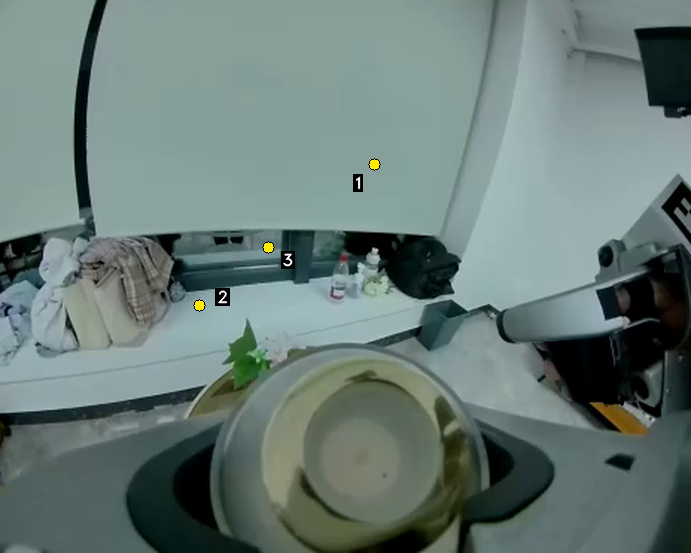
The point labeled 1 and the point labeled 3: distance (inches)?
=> 28.0
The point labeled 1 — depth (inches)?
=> 38.4
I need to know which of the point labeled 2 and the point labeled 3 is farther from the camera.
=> point labeled 3
